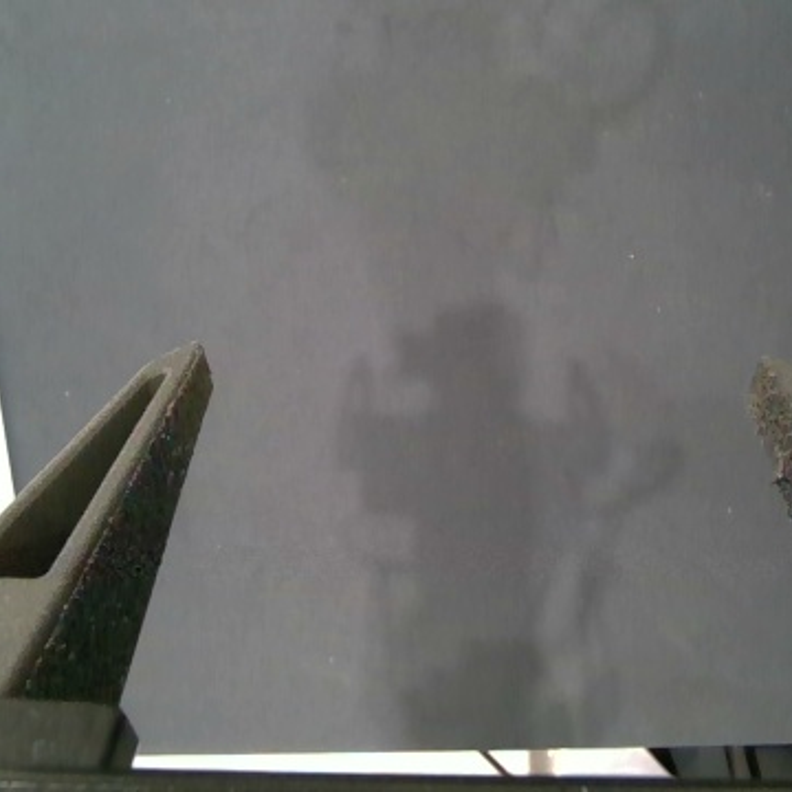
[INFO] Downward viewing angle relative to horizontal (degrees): 80°
